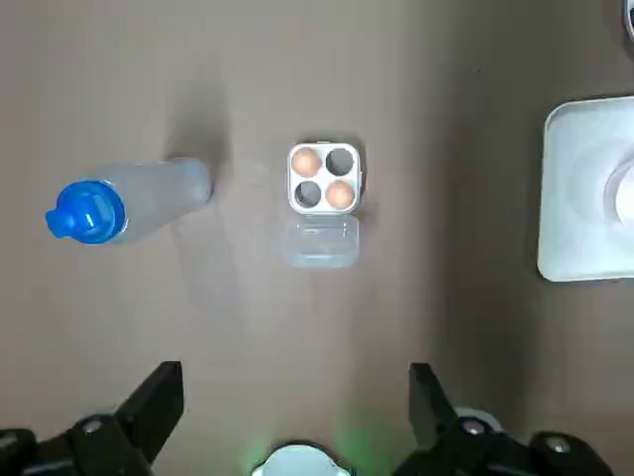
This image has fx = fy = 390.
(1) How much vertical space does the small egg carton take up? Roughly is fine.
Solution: 4 cm
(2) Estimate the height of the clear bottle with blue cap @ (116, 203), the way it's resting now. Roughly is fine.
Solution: 26 cm
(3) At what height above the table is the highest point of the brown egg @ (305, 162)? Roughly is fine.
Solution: 4 cm
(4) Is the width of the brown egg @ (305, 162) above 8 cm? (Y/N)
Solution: N
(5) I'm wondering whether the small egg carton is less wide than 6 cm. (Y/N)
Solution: N
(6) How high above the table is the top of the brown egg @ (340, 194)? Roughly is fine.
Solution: 5 cm
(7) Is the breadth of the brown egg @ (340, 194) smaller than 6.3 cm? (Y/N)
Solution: Y
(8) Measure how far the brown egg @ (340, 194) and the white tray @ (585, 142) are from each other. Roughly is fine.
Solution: 36 cm
